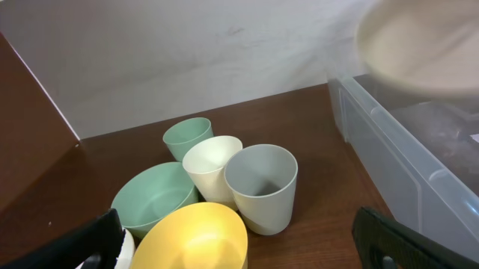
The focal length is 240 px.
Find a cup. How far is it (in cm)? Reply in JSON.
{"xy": [262, 167], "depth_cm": 28.9}
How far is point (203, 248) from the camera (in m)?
0.283
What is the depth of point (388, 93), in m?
0.410
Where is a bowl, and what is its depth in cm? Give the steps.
Position in the image: (197, 239)
Edge pixels: (147, 235), (246, 235)
Span in pixels = 246 − 147 = 99 px
Real span ≈ 10.8 cm
Depth = focal length × real span / span in pixels = 240 × 10.8 / 99 = 26.2 cm
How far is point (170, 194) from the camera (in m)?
0.381
